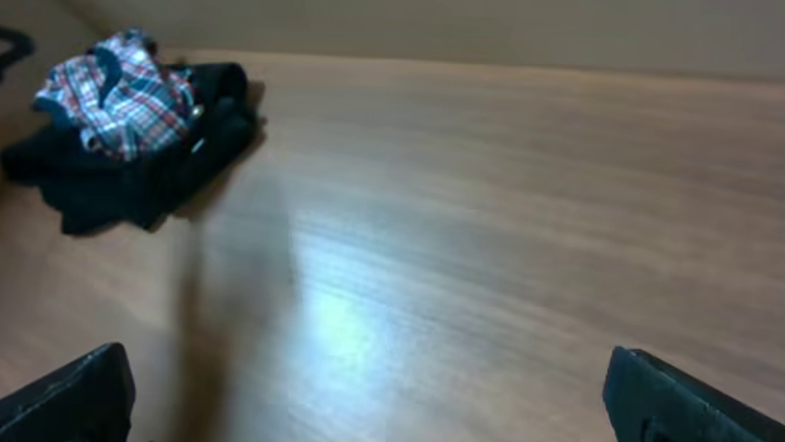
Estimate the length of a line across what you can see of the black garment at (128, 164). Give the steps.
Physical size ≈ 29.5 cm
Edges: (45, 199), (255, 112)
Size in the image = √((255 − 45)² + (199 − 112)²) = 227 px
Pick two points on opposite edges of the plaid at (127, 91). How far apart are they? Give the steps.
Physical size ≈ 12.6 cm
Edges: (82, 142), (155, 61)
Size in the image = √((155 − 82)² + (142 − 61)²) = 109 px
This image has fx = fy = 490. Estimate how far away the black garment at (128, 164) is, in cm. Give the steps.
Depth = focal length × physical size / size in the image = 490 × 29.5 / 227 = 63.7 cm
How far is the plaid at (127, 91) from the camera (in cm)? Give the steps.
Depth = focal length × physical size / size in the image = 490 × 12.6 / 109 = 56.6 cm
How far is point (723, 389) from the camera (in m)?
0.30
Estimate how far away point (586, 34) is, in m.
0.43
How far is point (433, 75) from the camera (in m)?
0.54
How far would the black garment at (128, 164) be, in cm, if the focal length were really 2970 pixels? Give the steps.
Depth = focal length × physical size / size in the image = 2970 × 29.5 / 227 = 386.0 cm
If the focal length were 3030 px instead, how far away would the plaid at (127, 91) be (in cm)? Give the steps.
Depth = focal length × physical size / size in the image = 3030 × 12.6 / 109 = 350.3 cm
